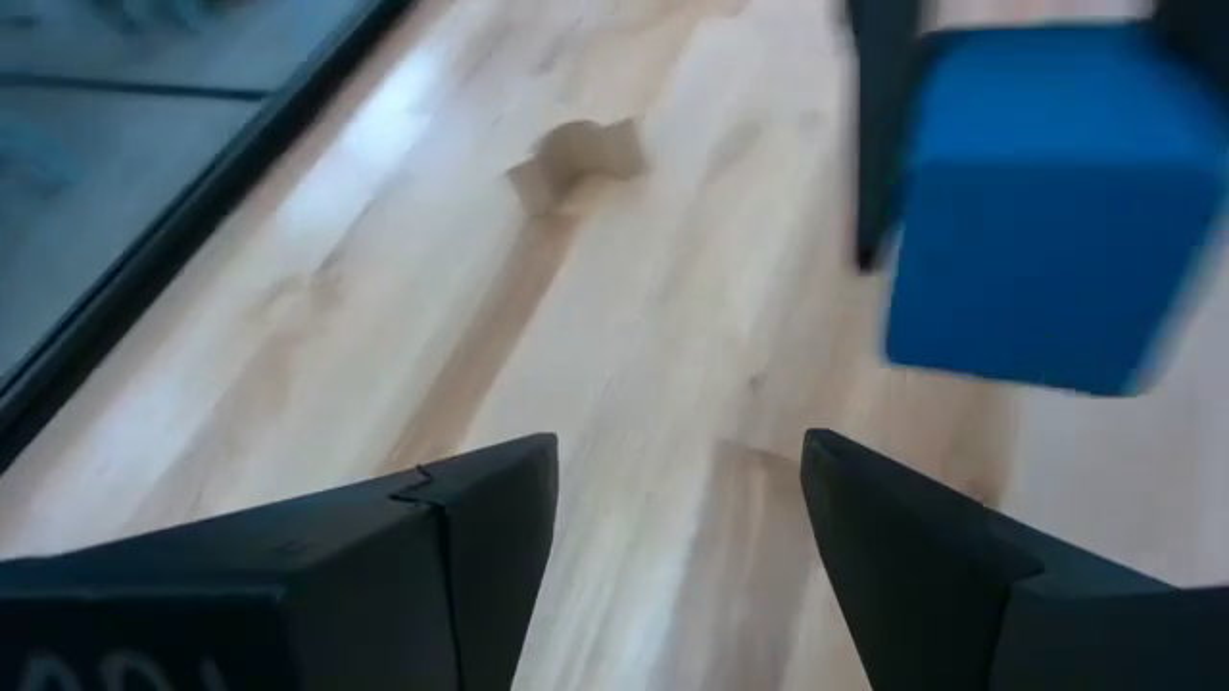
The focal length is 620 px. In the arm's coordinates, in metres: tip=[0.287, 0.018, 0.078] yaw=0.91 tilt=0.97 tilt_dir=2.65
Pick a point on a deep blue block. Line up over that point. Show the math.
Deep blue block: at (1064, 183)
Where the gripper would land: (728, 587)
Offset right in the picture ≈ 0.049 m
Offset up in the picture ≈ 0.004 m
Picture right, in the arm's axes = (cos(yaw), sin(yaw)) = (cos(0.91), sin(0.91)) = (0.614, 0.790)
Picture up, in the arm's axes = (-sin(yaw), cos(yaw)) = (-0.790, 0.614)
Move = offset right × picture right + offset up × picture up = 0.049 × (0.614, 0.790) + 0.004 × (-0.790, 0.614) = (0.027, 0.041) m
Goal = tip + move = (0.287, 0.018) + (0.027, 0.041) = (0.314, 0.059) m
Length of the move = √(0.027² + 0.041²) = 0.049 m
Lined up before moving (within 0.02 m)? 0.049 ≥ 0.02, so no
